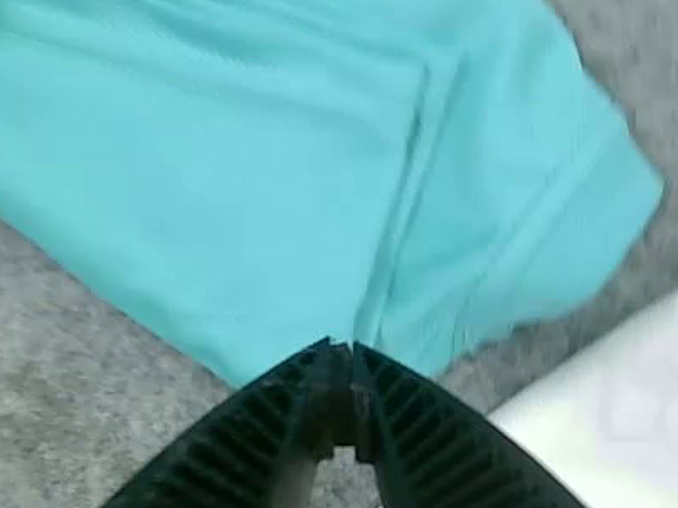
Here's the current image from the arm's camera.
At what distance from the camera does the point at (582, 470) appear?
About 8.2 inches.
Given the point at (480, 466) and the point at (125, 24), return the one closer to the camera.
The point at (480, 466).
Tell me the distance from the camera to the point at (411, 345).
About 7.5 inches.
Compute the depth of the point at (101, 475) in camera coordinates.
About 8.2 inches.
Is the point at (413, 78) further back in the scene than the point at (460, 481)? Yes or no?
Yes.
